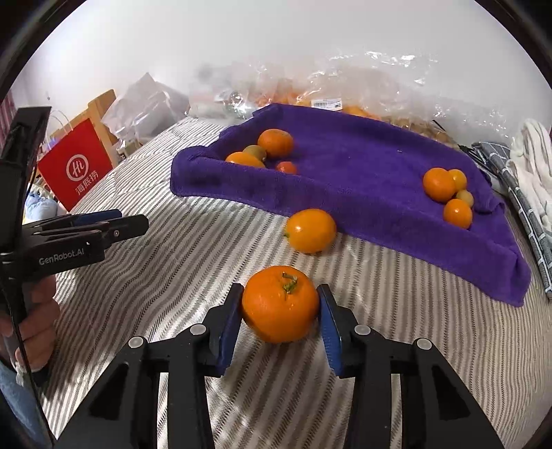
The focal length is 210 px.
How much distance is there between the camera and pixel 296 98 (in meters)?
0.344

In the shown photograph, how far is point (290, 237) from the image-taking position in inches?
5.71

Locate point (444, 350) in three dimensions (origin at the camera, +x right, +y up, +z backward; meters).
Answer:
(0.113, -0.080, -0.097)

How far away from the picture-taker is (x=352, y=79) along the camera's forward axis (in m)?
0.313

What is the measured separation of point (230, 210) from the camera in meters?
0.190

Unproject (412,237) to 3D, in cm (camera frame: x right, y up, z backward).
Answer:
(10.1, -0.2, -14.1)

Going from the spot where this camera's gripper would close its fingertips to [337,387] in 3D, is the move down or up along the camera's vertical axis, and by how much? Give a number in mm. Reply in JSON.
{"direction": "down", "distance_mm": 49}

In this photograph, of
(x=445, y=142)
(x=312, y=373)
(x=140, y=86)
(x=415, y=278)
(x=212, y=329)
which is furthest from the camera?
(x=140, y=86)

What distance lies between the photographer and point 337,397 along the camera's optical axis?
9.0 cm

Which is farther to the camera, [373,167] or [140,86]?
[140,86]

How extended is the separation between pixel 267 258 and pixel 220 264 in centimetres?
3.5

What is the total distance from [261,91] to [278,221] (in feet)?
0.976

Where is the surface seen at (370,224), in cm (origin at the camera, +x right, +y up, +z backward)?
(6.8, 0.8, -15.1)

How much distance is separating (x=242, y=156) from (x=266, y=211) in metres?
0.058

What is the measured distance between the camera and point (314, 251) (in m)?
0.146

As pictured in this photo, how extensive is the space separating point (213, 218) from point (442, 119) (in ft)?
1.284

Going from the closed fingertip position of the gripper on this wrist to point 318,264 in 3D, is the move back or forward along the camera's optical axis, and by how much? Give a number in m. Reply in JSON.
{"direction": "forward", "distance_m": 0.021}

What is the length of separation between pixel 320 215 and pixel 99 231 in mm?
150

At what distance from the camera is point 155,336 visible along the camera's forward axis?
11.2 centimetres

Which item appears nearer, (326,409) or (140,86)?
(326,409)

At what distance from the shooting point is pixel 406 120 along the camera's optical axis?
0.945ft

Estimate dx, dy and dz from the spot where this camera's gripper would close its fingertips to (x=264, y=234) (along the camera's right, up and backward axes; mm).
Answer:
(-14, 36, -41)

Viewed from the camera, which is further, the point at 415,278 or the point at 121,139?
the point at 121,139

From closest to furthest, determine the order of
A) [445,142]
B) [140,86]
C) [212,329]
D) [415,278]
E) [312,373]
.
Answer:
[212,329], [312,373], [415,278], [445,142], [140,86]

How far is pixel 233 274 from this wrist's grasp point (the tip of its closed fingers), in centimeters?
3.9

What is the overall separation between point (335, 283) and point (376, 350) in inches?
3.00

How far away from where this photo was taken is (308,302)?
0.099 metres
